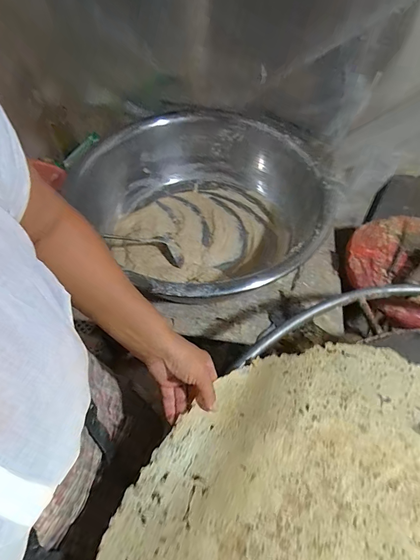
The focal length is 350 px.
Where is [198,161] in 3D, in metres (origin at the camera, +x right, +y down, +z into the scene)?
(-0.033, -0.344, 1.014)

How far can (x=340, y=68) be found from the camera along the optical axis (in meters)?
0.907

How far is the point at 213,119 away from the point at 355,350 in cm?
77.0

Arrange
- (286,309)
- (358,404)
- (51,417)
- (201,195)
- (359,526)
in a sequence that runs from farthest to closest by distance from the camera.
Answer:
1. (201,195)
2. (286,309)
3. (358,404)
4. (359,526)
5. (51,417)

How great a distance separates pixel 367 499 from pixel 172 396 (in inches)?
10.48

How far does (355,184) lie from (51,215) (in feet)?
2.470

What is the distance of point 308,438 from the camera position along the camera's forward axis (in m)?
0.450

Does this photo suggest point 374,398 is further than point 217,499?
Yes

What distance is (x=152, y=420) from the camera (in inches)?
27.57

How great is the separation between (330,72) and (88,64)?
635 millimetres

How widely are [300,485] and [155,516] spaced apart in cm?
17.8

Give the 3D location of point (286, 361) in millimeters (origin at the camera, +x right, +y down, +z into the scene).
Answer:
(111, 119, 511)

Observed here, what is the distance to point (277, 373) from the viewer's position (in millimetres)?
504

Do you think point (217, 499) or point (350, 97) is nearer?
point (217, 499)

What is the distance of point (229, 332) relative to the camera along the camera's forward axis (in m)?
0.777

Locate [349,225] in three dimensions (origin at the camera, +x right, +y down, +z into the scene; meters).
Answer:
(0.441, -0.172, 1.107)

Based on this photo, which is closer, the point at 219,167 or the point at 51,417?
the point at 51,417

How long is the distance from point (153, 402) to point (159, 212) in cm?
52.0

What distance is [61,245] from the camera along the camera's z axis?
0.403 m

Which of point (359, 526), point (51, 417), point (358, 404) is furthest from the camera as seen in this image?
point (358, 404)

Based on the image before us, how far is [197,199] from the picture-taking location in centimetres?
102.0

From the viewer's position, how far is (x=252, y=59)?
0.821 meters

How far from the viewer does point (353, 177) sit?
0.858 meters
